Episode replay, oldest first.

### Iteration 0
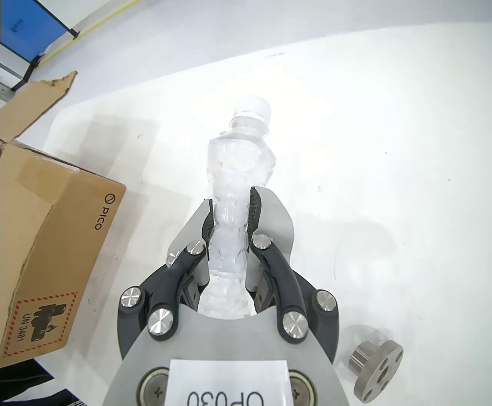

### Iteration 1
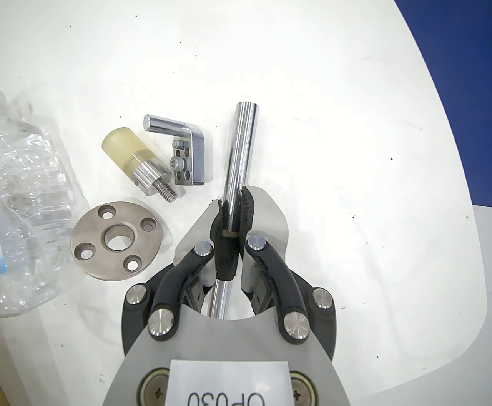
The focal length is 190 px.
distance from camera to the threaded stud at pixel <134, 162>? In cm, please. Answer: 12.7
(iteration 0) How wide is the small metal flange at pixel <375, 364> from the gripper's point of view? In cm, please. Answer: 3.7
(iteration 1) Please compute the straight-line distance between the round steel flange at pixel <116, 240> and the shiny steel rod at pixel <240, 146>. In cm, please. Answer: 12.9
